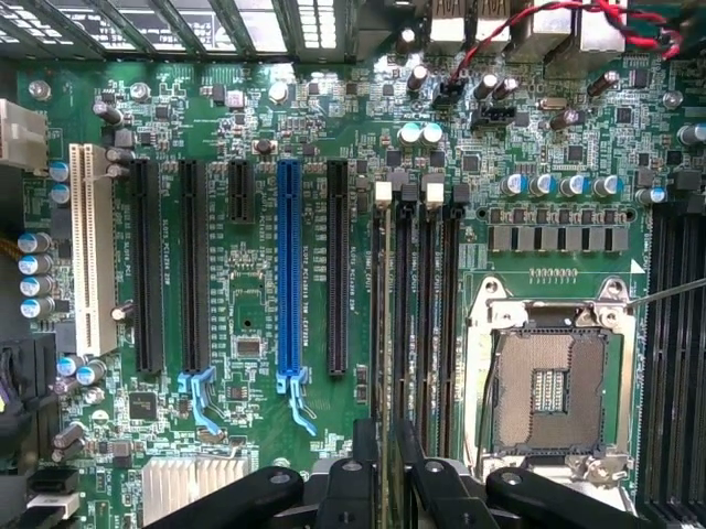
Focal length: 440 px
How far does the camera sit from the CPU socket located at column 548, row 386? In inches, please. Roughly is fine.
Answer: 8in.
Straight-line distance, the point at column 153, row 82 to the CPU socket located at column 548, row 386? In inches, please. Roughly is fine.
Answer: 9in.
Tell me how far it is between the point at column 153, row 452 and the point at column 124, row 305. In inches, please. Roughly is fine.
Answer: 3in.
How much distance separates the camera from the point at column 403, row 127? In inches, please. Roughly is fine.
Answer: 7in.
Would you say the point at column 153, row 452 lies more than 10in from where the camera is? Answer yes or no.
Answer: No.
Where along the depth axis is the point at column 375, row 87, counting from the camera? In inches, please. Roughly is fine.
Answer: 7in.
